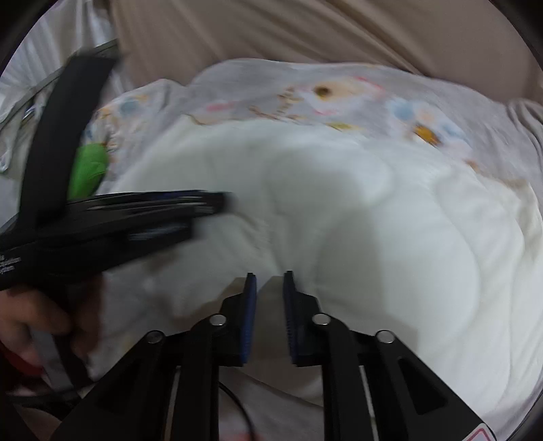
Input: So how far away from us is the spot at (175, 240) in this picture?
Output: 9.3 cm.
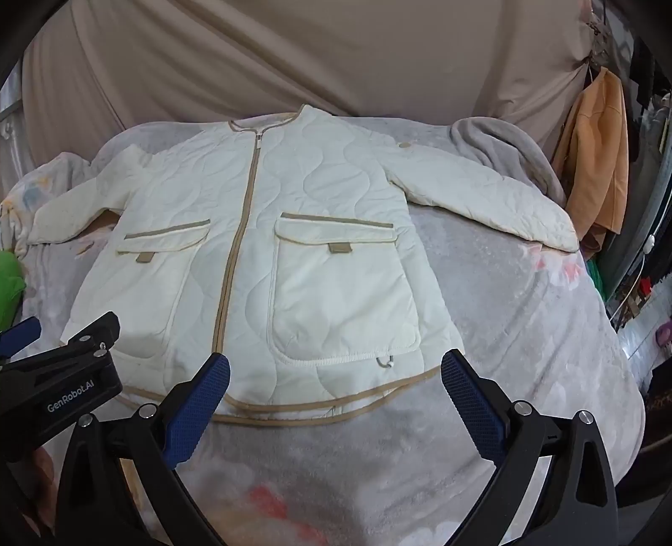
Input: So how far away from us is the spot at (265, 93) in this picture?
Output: 49.0 cm.
